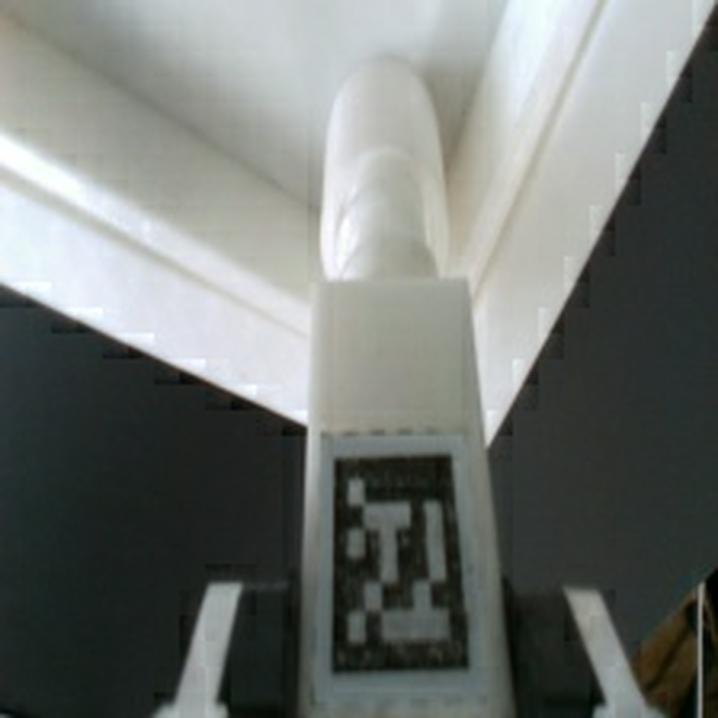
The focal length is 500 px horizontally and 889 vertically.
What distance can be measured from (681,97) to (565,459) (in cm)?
9.0

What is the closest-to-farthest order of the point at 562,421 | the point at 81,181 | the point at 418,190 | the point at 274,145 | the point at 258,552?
the point at 418,190
the point at 81,181
the point at 274,145
the point at 562,421
the point at 258,552

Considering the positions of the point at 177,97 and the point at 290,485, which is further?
the point at 290,485

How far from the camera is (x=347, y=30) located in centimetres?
13.2

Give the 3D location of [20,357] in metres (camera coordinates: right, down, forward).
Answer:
(-0.126, 0.001, 0.187)

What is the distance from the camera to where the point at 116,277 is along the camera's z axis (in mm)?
135

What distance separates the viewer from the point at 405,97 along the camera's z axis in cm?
12.6

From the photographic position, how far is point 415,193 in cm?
10.0

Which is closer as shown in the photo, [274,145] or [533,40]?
[533,40]

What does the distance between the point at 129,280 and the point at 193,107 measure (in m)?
0.032

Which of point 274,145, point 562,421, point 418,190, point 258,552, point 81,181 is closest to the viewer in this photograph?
point 418,190

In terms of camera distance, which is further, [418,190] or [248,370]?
[248,370]

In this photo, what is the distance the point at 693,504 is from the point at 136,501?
23.8 centimetres

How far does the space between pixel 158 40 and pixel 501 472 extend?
15.2cm

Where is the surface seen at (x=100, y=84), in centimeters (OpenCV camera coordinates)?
(-7.2, -4.1, 13.9)

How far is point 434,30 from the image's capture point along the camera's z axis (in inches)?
5.19

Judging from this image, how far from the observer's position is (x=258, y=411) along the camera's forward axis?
0.196 metres

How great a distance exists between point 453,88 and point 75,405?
15.7 cm

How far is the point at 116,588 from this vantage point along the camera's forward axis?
0.817 feet

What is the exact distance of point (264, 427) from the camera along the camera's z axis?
0.654 ft

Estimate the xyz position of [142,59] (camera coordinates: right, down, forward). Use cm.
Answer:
(-5.9, -4.4, 13.6)

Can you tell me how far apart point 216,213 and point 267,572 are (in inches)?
5.19

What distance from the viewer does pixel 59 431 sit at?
0.203 meters
